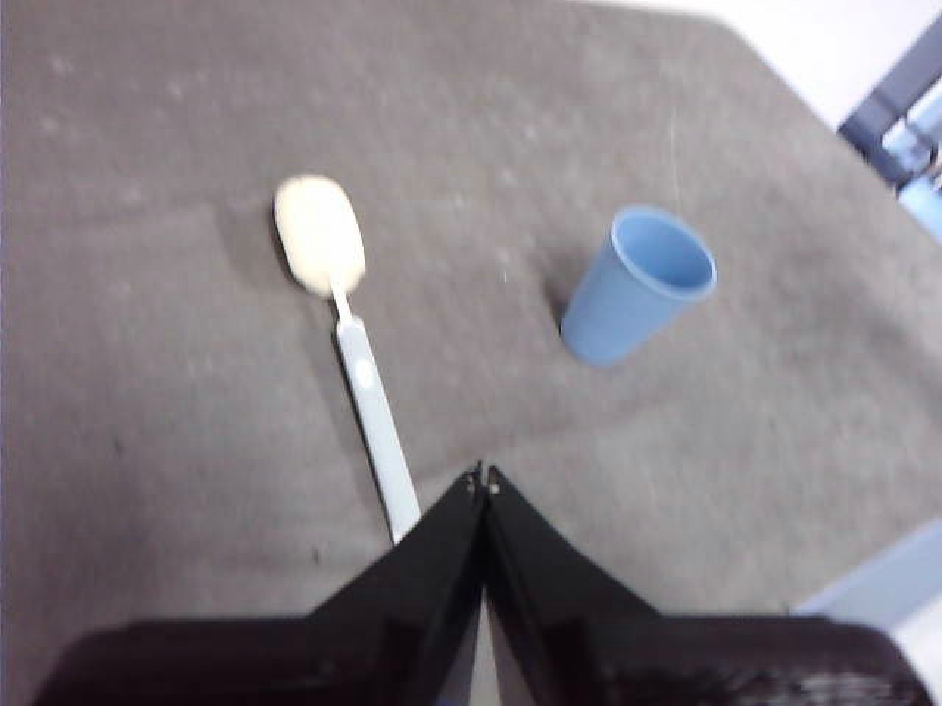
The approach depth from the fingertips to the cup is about 33.0 centimeters.
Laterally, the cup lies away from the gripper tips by 9.0 centimeters to the right.
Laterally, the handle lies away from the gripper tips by 6.5 centimeters to the left.
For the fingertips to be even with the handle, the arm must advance 26.0 centimeters.
